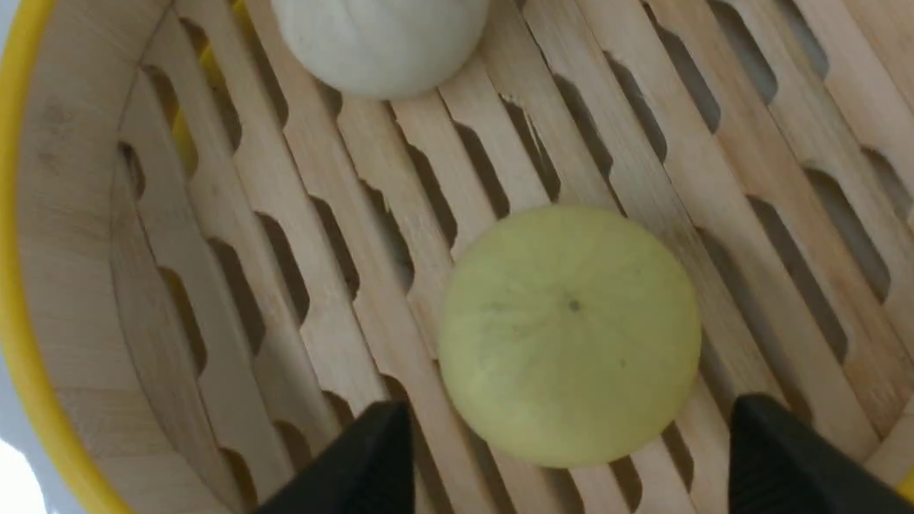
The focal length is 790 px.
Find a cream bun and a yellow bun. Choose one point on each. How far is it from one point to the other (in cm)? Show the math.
Cream bun: pixel (379, 3), depth ≈ 17.8 cm
Yellow bun: pixel (569, 333), depth ≈ 15.7 cm
Gap in the image plane ≈ 8.4 cm
Depth gap = 17.8 - 15.7 = 2.1 cm
Distance = √(gap in the image plane² + depth gap²) = √(8.4² + 2.1²) = 8.7 cm
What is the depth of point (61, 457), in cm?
15.9
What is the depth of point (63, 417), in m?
0.16
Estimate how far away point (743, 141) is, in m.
0.19
